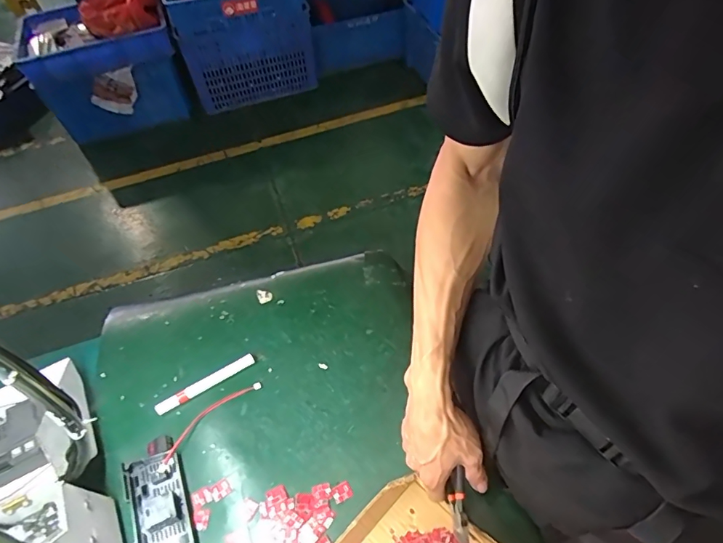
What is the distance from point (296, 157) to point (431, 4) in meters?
0.817

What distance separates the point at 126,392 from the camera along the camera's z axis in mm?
660

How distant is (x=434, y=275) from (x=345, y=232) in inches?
51.89

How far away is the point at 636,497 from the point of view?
33.4 centimetres

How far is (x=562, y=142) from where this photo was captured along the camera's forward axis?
0.242 m

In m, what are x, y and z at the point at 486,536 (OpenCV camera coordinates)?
(0.142, 0.301, 0.500)

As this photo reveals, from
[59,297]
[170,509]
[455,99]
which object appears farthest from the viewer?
[59,297]

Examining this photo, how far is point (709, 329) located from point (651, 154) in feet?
0.310

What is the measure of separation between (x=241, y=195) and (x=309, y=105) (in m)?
0.674

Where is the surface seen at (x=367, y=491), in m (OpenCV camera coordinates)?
(0.007, 0.281, 0.564)

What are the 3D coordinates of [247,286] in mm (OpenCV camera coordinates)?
(-194, 27, 771)

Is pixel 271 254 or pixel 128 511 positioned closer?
pixel 128 511

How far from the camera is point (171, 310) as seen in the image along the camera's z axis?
2.476ft

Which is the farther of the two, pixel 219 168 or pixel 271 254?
pixel 219 168

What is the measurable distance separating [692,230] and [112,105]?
232.3 centimetres

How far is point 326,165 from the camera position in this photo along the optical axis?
6.576 feet

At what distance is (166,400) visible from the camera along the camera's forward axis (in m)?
0.631

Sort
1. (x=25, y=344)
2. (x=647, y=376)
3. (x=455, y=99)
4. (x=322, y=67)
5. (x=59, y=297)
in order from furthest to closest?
(x=322, y=67), (x=59, y=297), (x=25, y=344), (x=455, y=99), (x=647, y=376)

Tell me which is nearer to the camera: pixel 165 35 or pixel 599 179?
pixel 599 179

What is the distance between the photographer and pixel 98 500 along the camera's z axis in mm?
515

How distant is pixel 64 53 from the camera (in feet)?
6.010

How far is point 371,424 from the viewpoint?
615mm

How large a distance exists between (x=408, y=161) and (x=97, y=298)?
4.455ft
